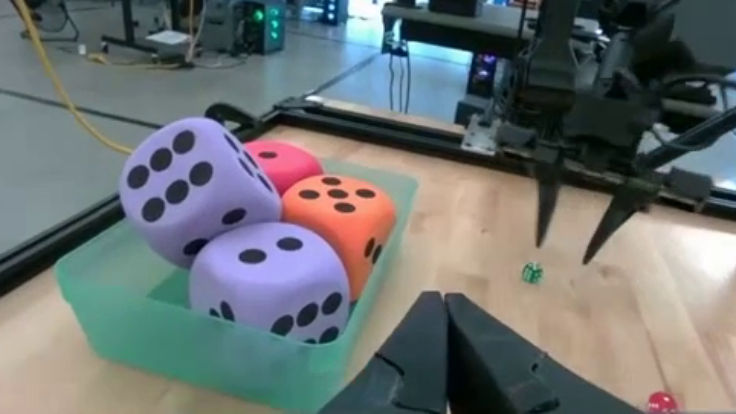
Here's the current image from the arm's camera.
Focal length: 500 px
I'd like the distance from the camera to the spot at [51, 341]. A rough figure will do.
About 35 cm
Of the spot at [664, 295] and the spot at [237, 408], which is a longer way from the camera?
The spot at [664, 295]
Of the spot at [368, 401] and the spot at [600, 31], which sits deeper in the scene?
The spot at [600, 31]
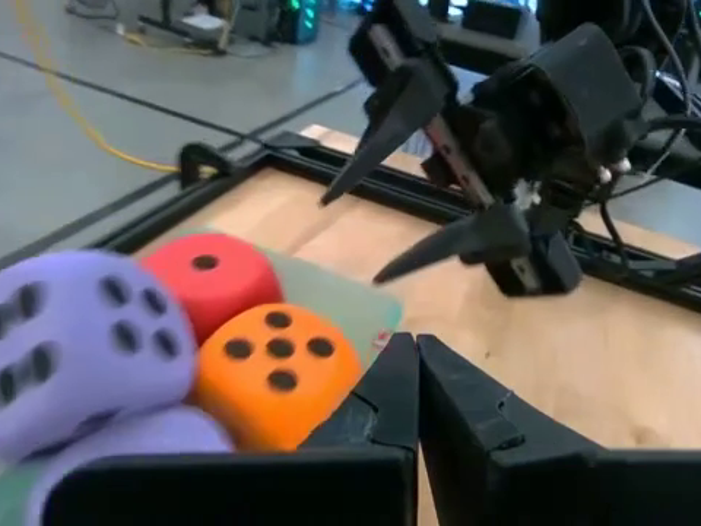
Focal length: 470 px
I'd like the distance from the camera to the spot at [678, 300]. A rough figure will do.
About 50 cm
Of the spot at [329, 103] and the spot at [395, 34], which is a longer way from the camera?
The spot at [329, 103]
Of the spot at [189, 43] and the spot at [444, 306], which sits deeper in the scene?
The spot at [189, 43]
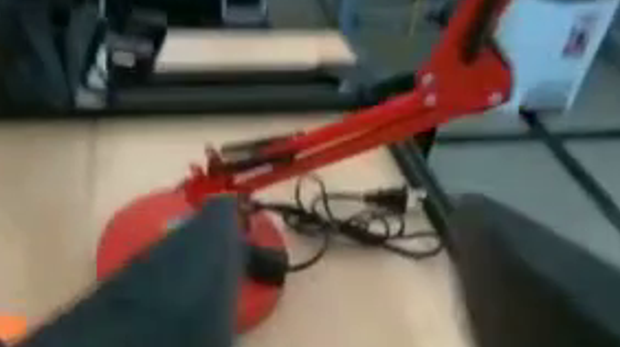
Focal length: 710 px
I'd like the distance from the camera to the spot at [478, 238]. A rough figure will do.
About 10 cm
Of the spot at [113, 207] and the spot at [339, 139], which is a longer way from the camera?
The spot at [113, 207]
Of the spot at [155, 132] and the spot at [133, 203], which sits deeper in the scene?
The spot at [155, 132]
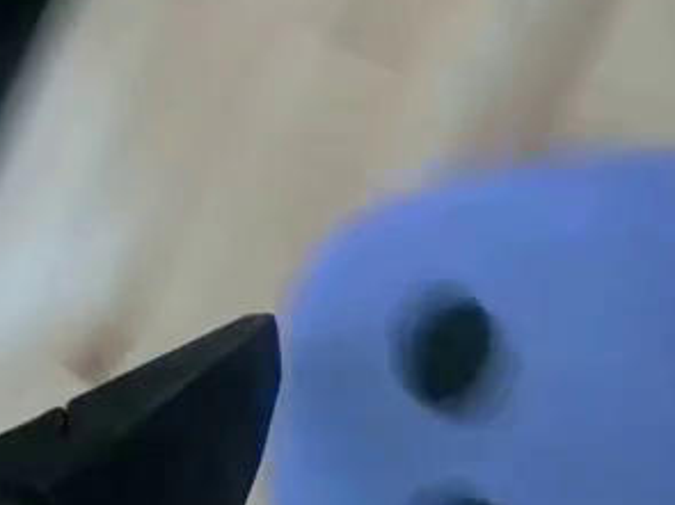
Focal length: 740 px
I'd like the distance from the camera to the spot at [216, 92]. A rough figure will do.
About 25 cm
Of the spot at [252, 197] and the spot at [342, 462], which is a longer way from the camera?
The spot at [252, 197]
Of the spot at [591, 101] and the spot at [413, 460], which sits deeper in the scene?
The spot at [591, 101]
